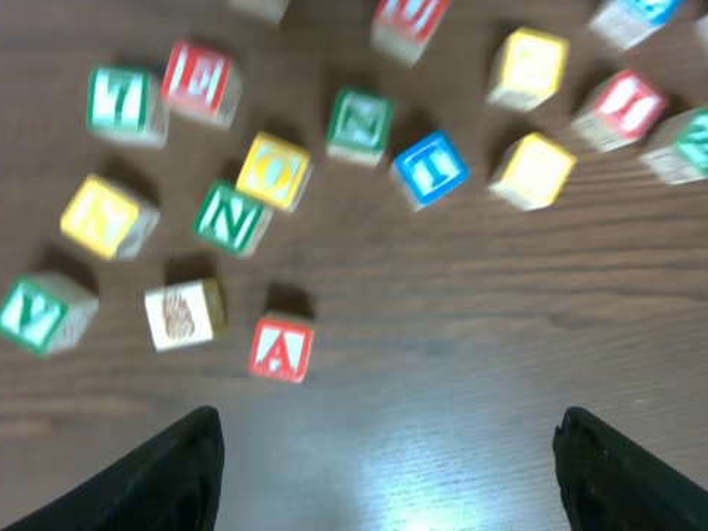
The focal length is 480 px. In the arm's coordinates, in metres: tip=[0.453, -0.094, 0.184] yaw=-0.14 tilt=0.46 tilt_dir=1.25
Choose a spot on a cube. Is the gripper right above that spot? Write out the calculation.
Cube: at (46, 314)
Where the gripper would land: (353, 320)
Error right in the image ≈ -0.158 m
Error up in the image ≈ 0.006 m
Image right, in the arm's axes = (cos(yaw), sin(yaw)) = (cos(-0.14), sin(-0.14)) = (0.990, -0.140)
Image up, in the arm's axes = (-sin(yaw), cos(yaw)) = (0.140, 0.990)
Move = error right × image right + error up × image up = -0.158 × (0.990, -0.140) + 0.006 × (0.140, 0.990) = (-0.156, 0.028) m
New position = tip + move = (0.453, -0.094) + (-0.156, 0.028) = (0.297, -0.066) m
Length of the move = √((-0.156)² + 0.028²) = 0.158 m
Lined up (within 0.02 m)? 0.158 ≥ 0.02, so no
